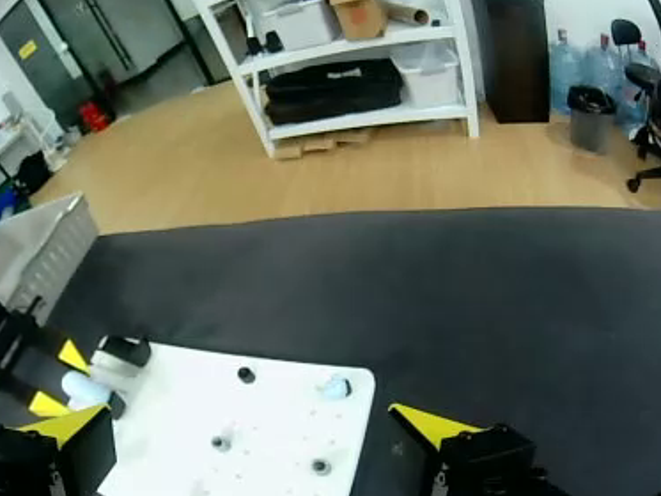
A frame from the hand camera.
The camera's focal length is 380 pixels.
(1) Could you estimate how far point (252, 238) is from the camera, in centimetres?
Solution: ~42.5cm
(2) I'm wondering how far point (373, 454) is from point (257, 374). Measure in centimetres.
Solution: ~11.6cm
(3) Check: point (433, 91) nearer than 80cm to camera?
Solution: no
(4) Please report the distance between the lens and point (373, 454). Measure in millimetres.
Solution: ~229mm
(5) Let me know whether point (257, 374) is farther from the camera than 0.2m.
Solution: yes
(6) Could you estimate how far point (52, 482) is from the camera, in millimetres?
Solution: ~52mm
